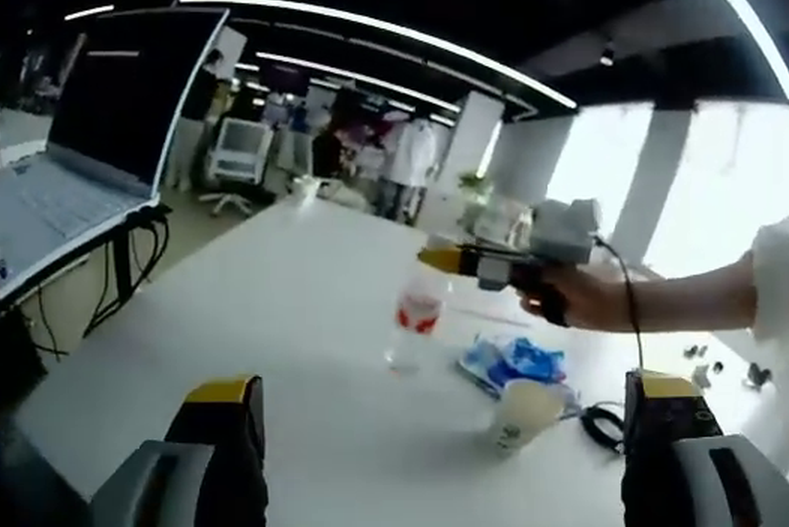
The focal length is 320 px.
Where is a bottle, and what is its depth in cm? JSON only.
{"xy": [422, 301], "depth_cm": 35.2}
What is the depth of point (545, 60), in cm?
354.7
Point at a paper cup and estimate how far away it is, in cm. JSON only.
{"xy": [531, 406], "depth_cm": 32.0}
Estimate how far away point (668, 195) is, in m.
2.49
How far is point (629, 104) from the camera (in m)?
3.23
